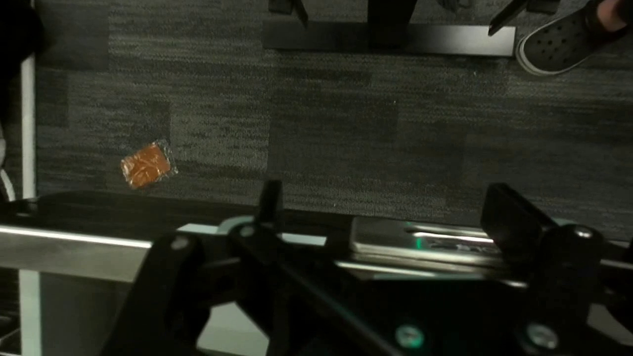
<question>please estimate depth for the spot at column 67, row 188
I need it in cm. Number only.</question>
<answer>116.6</answer>
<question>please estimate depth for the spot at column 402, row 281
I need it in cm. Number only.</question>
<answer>9.4</answer>
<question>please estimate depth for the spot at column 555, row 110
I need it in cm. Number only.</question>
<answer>92.9</answer>
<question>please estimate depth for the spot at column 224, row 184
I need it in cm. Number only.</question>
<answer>108.6</answer>
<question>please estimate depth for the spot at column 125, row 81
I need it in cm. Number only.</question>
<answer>112.8</answer>
